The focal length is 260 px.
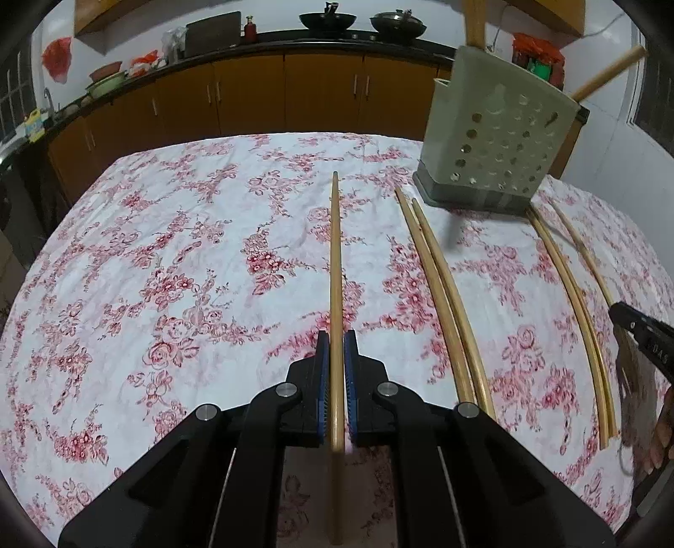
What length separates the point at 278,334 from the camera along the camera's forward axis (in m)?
0.135

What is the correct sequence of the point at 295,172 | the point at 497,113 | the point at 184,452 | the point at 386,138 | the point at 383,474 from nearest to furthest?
the point at 184,452 → the point at 383,474 → the point at 497,113 → the point at 295,172 → the point at 386,138

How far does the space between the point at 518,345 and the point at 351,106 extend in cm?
134.9

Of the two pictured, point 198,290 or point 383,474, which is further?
point 198,290

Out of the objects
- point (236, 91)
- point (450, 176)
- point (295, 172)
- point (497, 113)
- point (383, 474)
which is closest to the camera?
point (383, 474)

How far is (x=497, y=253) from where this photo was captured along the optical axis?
184mm

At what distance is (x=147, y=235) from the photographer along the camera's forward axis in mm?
179

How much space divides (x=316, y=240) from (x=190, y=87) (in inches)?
57.79

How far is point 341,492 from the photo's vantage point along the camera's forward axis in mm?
85

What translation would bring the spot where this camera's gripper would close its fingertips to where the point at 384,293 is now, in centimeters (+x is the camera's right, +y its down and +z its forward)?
(3.0, -2.3, 2.5)

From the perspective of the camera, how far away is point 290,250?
17.4cm

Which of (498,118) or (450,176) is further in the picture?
(450,176)

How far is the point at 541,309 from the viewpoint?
150mm

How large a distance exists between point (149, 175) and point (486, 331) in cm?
38.0

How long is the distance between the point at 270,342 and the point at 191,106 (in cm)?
153.3

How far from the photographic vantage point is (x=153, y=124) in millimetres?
1082

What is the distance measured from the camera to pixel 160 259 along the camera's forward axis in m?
0.163

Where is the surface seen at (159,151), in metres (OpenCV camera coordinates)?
(-0.266, -0.184, 0.293)

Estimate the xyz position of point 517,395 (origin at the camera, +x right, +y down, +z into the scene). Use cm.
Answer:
(10.6, 7.1, 11.2)

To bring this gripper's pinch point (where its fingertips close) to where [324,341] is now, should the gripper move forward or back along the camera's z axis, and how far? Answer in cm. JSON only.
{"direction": "back", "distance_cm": 2.1}

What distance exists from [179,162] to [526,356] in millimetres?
394

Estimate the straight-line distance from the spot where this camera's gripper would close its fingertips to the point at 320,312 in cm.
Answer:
2.1

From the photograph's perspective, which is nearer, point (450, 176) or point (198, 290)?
point (198, 290)

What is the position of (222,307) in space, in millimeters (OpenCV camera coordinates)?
(-67, 20, 143)

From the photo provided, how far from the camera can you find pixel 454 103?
147 mm

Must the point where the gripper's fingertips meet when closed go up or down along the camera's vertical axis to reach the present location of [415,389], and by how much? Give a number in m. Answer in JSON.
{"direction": "down", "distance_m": 0.024}

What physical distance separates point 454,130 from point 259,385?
21.3 centimetres
